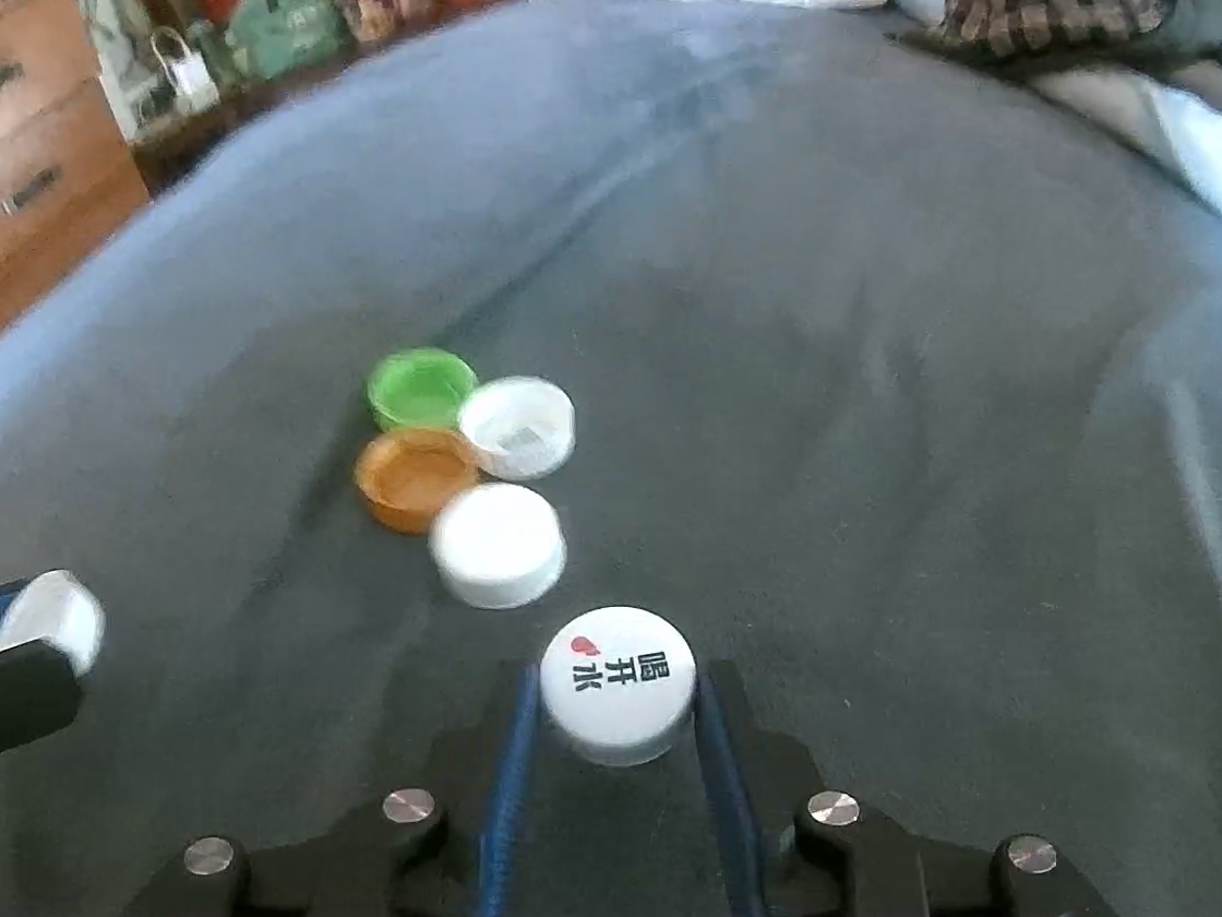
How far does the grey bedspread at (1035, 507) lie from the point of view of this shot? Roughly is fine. Maybe 15 cm.
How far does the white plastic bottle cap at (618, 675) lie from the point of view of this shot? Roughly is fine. Maybe 11 cm.
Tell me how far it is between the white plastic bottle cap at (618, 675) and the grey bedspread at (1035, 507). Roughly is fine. Around 12 cm.
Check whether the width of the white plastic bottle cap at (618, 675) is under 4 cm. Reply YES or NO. YES
